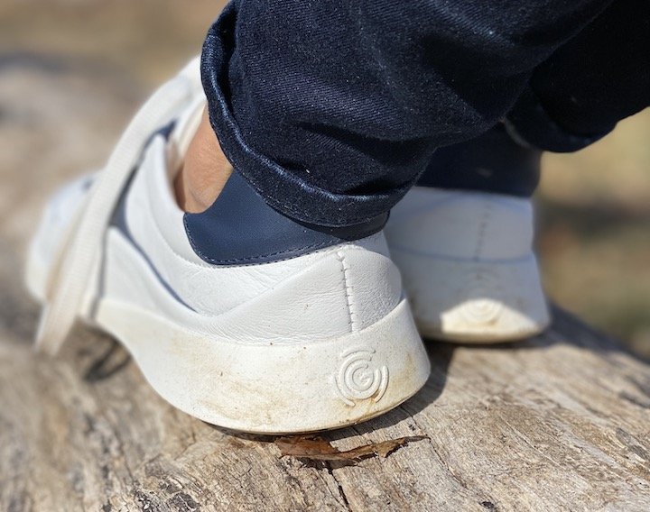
**How wide should I open the fingers to get around the white leather sneaker near x=224, y=290?**
around 10.0 cm

**Please tell me whether the white shoelace near x=101, y=212 or the navy trim on shoe near x=261, y=230 is farther from the camera.**
the white shoelace

**The rolled jeans cuff near x=264, y=167 is how far from the camera?**
around 48.2 cm

